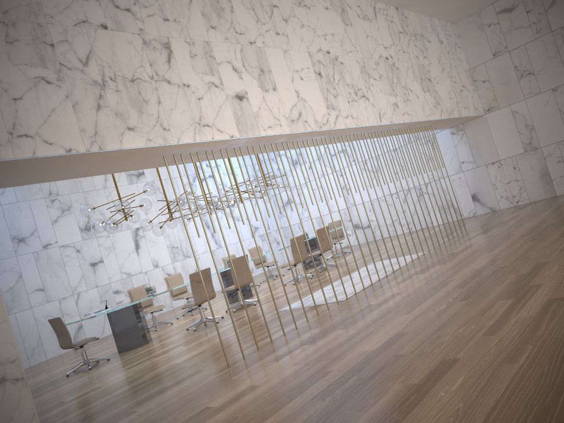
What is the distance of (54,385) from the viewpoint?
769 cm

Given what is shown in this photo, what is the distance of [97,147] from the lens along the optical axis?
4583 mm

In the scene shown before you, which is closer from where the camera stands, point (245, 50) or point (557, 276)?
point (557, 276)

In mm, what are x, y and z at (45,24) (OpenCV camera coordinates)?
(-2182, -1729, 4516)

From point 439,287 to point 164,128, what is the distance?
379 centimetres

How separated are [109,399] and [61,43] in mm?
3908

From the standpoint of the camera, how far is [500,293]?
4.94m

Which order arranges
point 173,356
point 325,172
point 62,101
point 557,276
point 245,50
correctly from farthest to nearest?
point 325,172 → point 173,356 → point 245,50 → point 557,276 → point 62,101

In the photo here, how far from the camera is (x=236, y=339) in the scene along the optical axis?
22.3ft

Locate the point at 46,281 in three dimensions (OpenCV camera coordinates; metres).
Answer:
(-5.62, 1.67, 11.65)

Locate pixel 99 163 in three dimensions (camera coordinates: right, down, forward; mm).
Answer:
(-1891, -501, 5074)

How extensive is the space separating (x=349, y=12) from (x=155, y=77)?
15.9 ft

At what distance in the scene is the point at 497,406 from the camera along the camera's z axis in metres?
2.70

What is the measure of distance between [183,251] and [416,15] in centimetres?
898

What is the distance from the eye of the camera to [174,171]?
49.7 ft

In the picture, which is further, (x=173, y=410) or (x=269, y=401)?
(x=173, y=410)

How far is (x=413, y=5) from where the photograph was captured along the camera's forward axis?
10550mm

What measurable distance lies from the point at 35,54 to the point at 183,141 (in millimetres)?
1611

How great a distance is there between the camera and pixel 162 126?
5.18 m

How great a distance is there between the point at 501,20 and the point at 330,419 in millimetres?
11870

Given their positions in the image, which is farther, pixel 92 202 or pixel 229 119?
pixel 92 202

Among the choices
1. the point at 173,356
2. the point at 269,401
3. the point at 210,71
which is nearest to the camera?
the point at 269,401

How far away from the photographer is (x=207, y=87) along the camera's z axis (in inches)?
228
